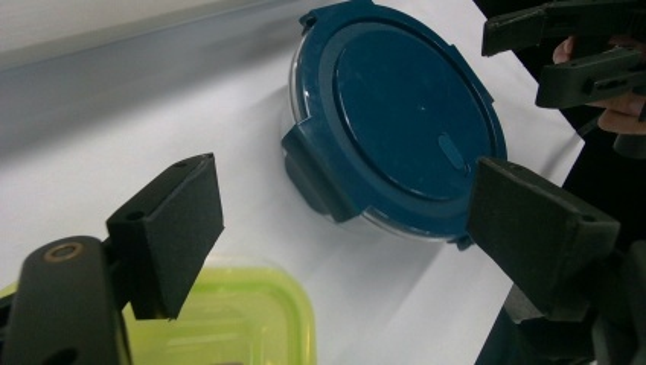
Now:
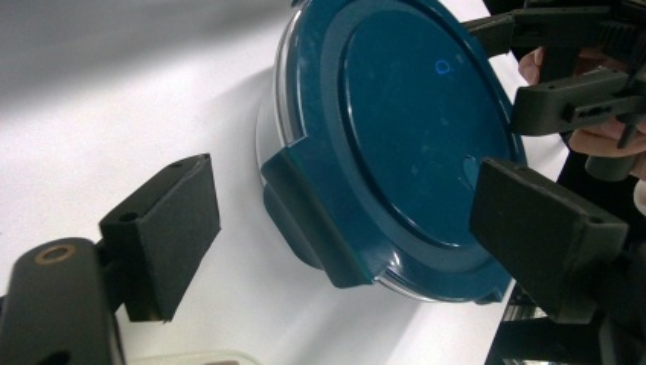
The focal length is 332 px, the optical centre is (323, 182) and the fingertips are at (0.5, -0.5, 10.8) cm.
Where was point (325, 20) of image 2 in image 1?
[322, 42]
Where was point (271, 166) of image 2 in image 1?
[288, 136]
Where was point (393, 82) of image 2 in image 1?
[377, 79]
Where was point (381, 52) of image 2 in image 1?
[367, 59]
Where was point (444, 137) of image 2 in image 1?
[420, 119]
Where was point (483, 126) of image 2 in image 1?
[459, 111]
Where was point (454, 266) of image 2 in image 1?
[431, 212]
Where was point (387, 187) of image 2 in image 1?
[372, 153]
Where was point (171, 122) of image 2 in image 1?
[220, 125]
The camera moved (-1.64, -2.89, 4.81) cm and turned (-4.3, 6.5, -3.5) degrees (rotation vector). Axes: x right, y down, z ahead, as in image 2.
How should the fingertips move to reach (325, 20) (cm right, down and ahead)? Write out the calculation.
Match in image 1: (322, 42)
Lens distortion: small
Corrected for the turn = (322, 42) rotated by (4.3, -6.5, 3.5) degrees = (293, 10)
Shift in x = 293 - 325 = -32 px
Pixels from centre = 293 - 323 = -30 px
Depth = (focal length · move right - pixels from centre · move ahead) / shift = (332 · (-1.64) - (-30) · 4.81) / (-32) = (-544.48 - (-144.3)) / (-32) = -400.18 / (-32) = 12.5 cm
Right of the camera = (x - centre x) · depth / focal length = (325 - 323) · 12.5 / 332 = 0.1 cm
Down from the camera = (y - centre y) · depth / focal length = (20 - 182) · 12.5 / 332 = -6.1 cm
From the fingertips = (right, down, depth) - fingertips = (0.1, -6.1, 12.5) - (0.5, -0.5, 10.8) = (-0.4, -5.6, 1.7) cm
Between the fingers? no
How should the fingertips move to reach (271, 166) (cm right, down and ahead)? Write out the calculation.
Match in image 1: (288, 136)
Lens distortion: small
Corrected for the turn = (288, 136) rotated by (4.3, -6.5, 3.5) degrees = (252, 106)
Shift in y = 106 - 166 = -60 px
Pixels from centre = 106 - 182 = -76 px
Depth = (focal length · move down - pixels from centre · move ahead) / shift = (332 · (-2.89) - (-76) · 4.81) / (-60) = (-959.48 - (-365.56)) / (-60) = -593.92 / (-60) = 9.9 cm
Right of the camera = (x - centre x) · depth / focal length = (271 - 323) · 9.9 / 332 = -1.6 cm
Down from the camera = (y - centre y) · depth / focal length = (166 - 182) · 9.9 / 332 = -0.5 cm
From the fingertips = (right, down, depth) - fingertips = (-1.6, -0.5, 9.9) - (0.5, -0.5, 10.8) = (-2.1, 0.0, -0.9) cm
Between the fingers? yes
